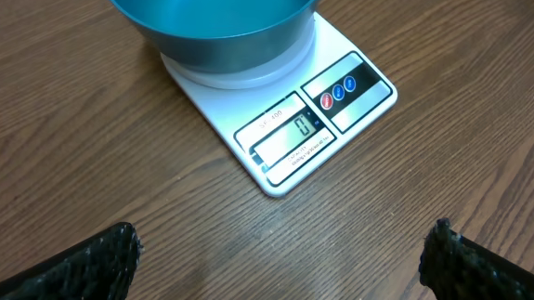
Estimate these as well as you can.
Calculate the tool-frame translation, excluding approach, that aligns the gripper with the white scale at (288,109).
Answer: The alignment correction needed for the white scale at (288,109) in the tool frame is 0.2 centimetres to the right and 2.2 centimetres down.
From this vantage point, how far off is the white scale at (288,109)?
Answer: The z-distance from the camera to the white scale is 25.5 centimetres.
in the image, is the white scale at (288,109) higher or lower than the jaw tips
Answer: In the image, the white scale at (288,109) appears higher than the jaw tips.
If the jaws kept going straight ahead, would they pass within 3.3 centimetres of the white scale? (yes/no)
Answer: Yes.
